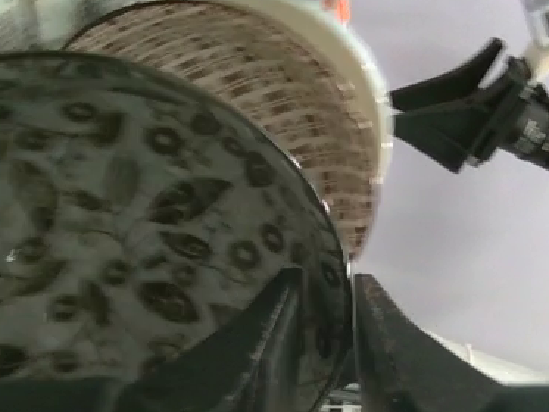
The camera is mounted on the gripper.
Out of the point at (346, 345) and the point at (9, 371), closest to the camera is the point at (346, 345).
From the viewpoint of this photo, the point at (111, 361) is 7.1 inches away.
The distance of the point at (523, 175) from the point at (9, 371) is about 29.0 inches.
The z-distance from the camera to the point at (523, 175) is 30.3 inches.
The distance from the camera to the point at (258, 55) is 6.8 inches.
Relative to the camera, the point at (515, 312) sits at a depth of 33.5 inches.
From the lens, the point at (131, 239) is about 7.1 inches away.
